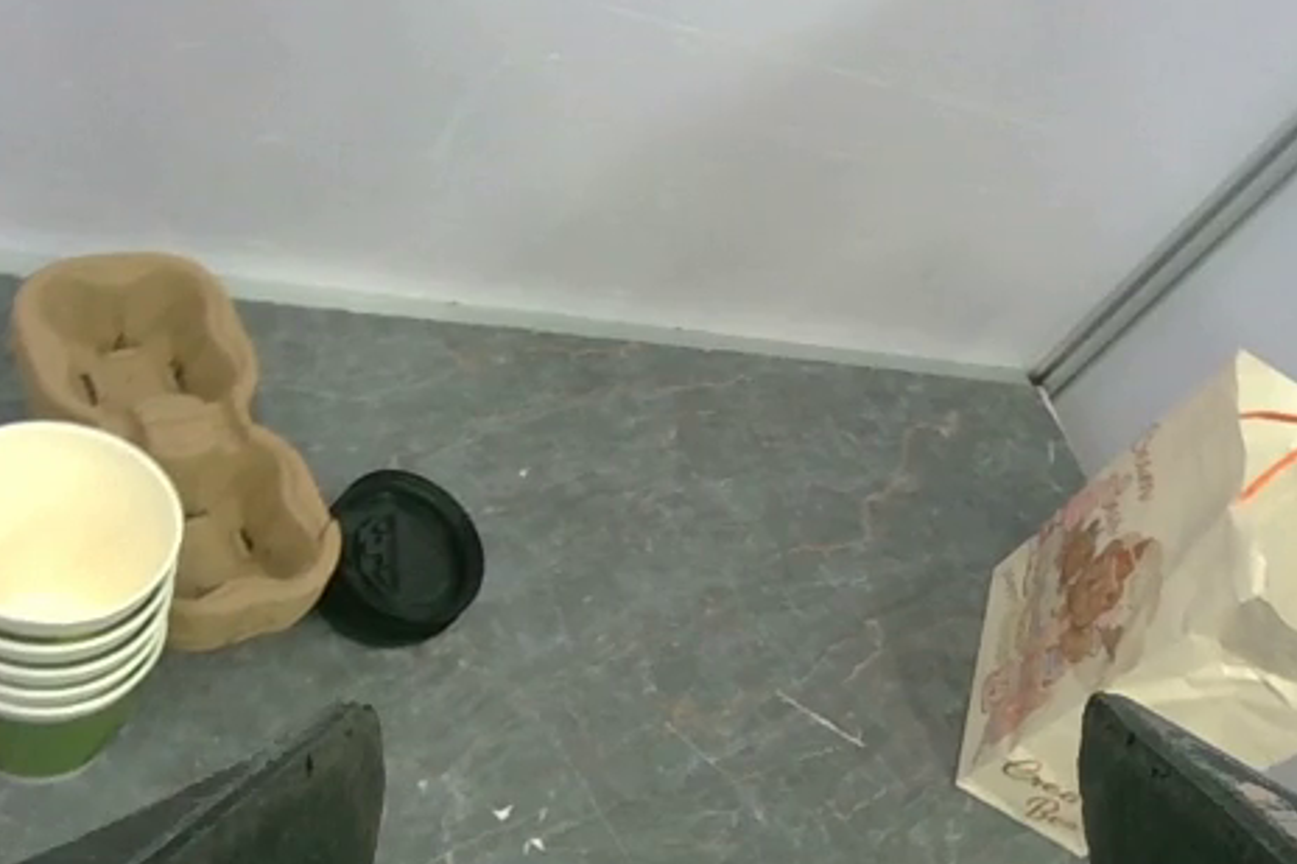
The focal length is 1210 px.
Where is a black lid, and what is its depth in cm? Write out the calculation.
Location: (403, 585)
Endpoints: (393, 644), (416, 477)
Size in the image = sqrt((416 - 393)^2 + (644 - 477)^2) = 169 px
True size ≈ 9.9 cm
Depth = focal length * true size / size in the image = 1210 * 9.9 / 169 = 70.9 cm
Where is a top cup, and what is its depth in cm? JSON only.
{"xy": [43, 510], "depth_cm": 44.8}
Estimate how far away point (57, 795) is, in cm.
56.1
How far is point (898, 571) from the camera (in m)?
0.91
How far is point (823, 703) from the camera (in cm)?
80.7
